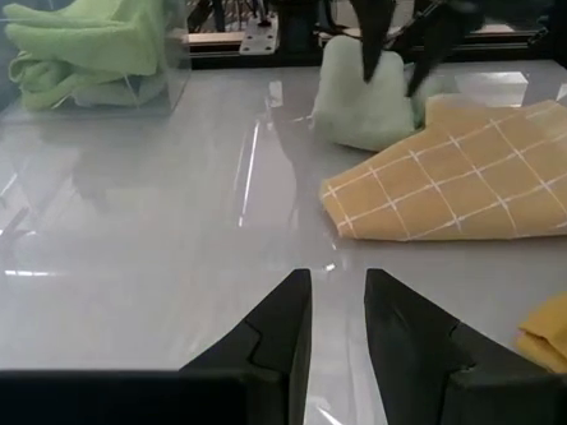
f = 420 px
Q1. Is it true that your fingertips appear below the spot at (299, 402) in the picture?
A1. No.

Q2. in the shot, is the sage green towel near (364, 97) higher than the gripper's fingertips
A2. Yes.

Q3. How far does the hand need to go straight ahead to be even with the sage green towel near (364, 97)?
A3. 313 millimetres in the pointing direction.

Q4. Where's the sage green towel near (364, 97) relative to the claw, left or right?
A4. Pretty sure it's right.

